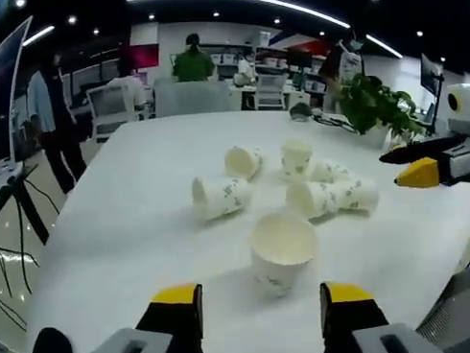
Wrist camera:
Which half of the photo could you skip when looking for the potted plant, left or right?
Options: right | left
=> left
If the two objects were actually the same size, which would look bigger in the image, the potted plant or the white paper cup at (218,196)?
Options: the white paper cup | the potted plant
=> the white paper cup
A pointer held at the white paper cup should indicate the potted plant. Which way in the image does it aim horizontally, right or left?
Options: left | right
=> right
